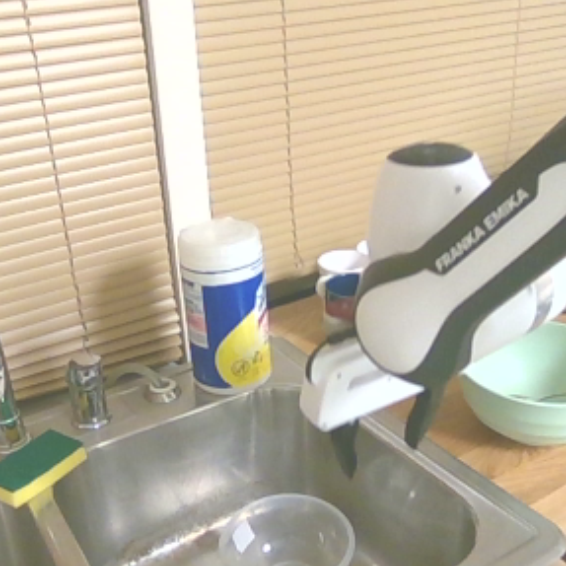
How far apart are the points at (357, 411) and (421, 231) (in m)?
0.194
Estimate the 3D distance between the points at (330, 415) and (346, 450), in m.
0.077
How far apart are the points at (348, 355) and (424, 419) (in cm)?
16.5
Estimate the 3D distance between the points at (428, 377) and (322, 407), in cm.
17.2
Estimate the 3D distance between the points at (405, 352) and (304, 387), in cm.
19.1
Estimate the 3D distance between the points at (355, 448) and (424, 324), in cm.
27.9
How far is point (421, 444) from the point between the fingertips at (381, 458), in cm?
4.5
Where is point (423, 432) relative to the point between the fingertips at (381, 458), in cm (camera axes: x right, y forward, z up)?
4.2, -0.5, 2.8
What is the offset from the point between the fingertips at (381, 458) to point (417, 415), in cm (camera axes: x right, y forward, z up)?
3.6, -0.7, 4.7
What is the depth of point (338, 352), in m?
0.698
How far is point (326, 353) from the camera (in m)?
0.692
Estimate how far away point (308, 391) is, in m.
0.715
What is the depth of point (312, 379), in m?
0.701
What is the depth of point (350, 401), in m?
0.718
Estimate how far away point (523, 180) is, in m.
0.458
